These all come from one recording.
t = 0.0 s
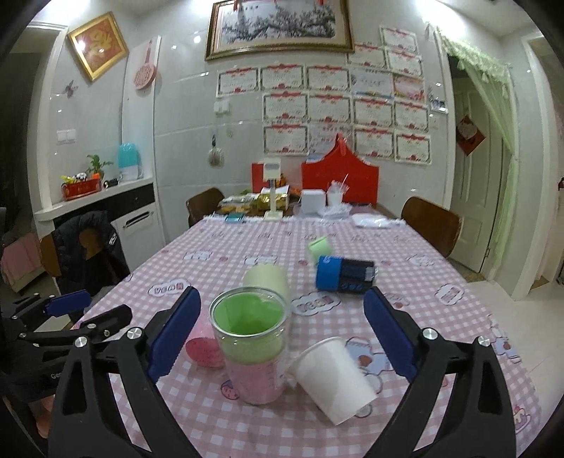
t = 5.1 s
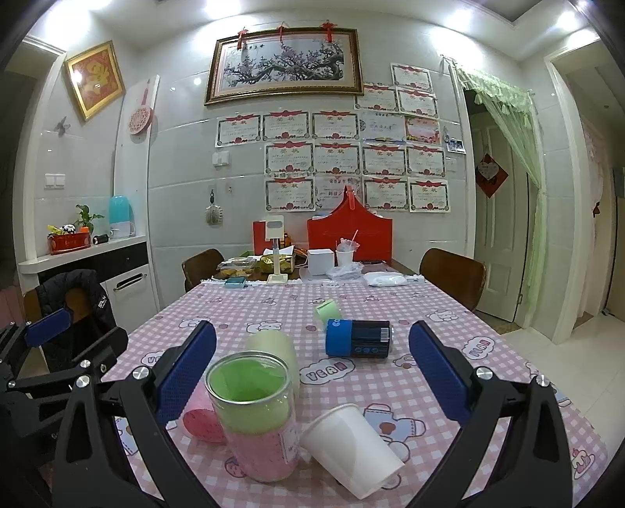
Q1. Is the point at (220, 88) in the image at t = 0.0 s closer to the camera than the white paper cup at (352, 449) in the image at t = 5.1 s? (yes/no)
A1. no

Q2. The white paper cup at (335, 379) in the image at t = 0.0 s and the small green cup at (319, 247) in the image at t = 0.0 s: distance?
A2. about 34.3 centimeters

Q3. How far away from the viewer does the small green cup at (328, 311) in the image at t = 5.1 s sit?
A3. about 49.5 centimeters

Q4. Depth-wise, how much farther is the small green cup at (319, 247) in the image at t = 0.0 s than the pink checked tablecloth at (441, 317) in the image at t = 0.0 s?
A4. about 20.1 centimeters

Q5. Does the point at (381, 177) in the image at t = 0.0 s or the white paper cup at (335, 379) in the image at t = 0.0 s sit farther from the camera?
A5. the point at (381, 177) in the image at t = 0.0 s

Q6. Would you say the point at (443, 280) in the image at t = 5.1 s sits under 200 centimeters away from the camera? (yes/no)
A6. yes

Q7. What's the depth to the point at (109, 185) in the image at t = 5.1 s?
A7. about 121.6 centimeters

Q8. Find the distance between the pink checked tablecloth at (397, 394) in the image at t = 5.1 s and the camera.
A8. about 29.2 centimeters

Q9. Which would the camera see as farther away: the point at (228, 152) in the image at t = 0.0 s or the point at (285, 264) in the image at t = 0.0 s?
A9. the point at (228, 152) in the image at t = 0.0 s

